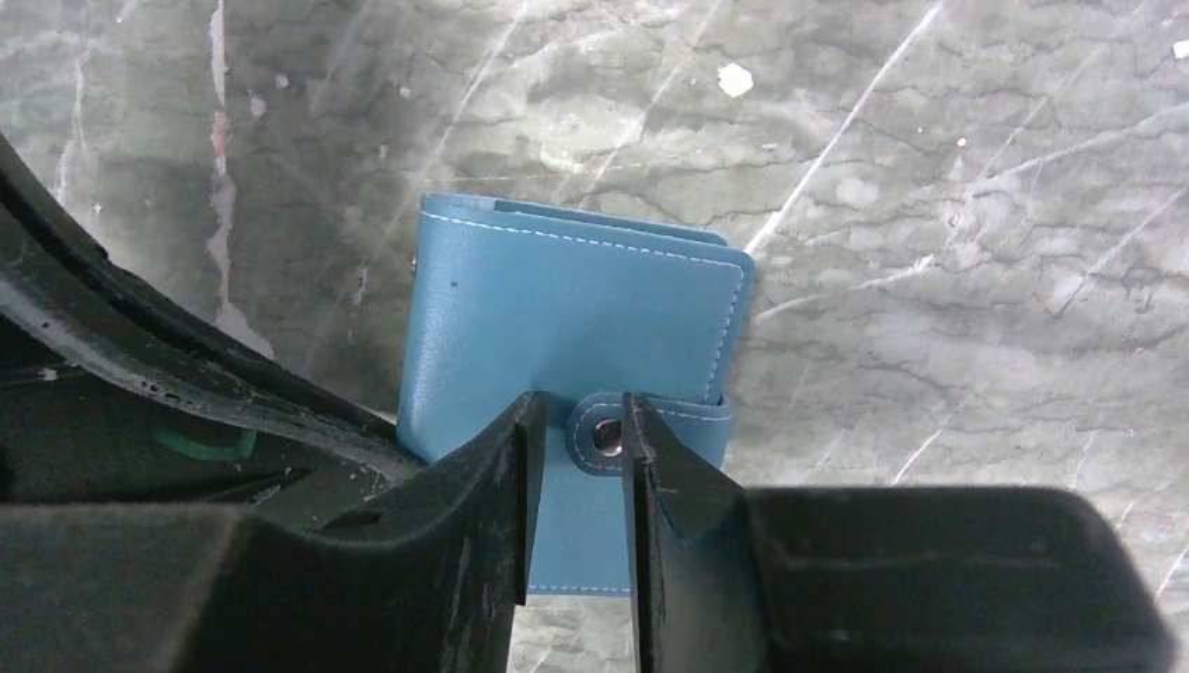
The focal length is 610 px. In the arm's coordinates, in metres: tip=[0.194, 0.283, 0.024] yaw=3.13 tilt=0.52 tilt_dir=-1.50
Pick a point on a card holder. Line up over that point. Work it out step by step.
Card holder: pixel (579, 304)
Where the gripper would land: (582, 409)
Gap right in the picture ≈ 0.000 m
Gap up in the picture ≈ 0.027 m
Picture right, in the arm's axes = (cos(yaw), sin(yaw)) = (cos(3.13), sin(3.13)) = (-1.000, 0.012)
Picture up, in the arm's axes = (-sin(yaw), cos(yaw)) = (-0.012, -1.000)
Move = gap right · picture right + gap up · picture up = 0.000 · (-1.000, 0.012) + 0.027 · (-0.012, -1.000) = (0.000, -0.027) m
New position = tip + move = (0.194, 0.283) + (0.000, -0.027) = (0.194, 0.256) m
Length of the move = √(0.000² + (-0.027)²) = 0.027 m
Lined up before moving (within 0.02 m)? 0.027 ≥ 0.02, so no
